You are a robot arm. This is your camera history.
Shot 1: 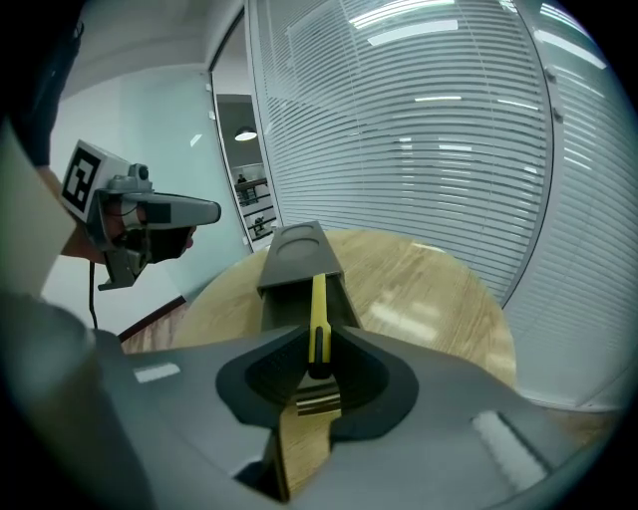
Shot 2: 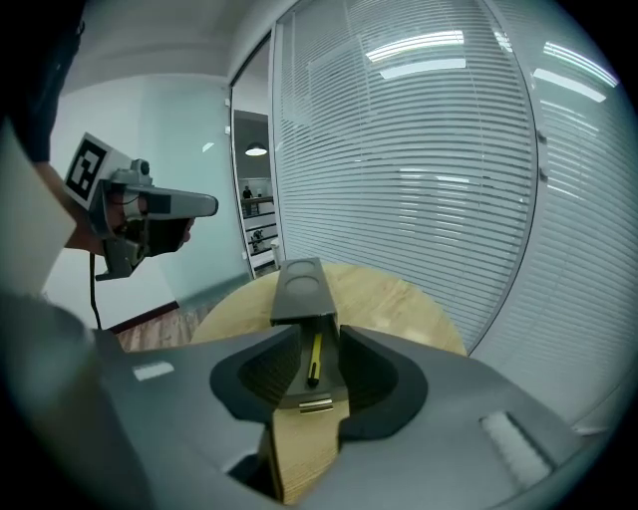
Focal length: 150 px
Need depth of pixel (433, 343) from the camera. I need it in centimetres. 23.2 cm.
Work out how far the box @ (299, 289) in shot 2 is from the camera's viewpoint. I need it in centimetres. 32.7 cm.
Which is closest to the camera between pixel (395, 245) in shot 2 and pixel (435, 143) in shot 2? Pixel (435, 143) in shot 2.
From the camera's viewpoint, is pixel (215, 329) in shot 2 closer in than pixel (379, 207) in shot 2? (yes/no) Yes.
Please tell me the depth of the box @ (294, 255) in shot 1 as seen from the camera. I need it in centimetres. 22.4 cm.
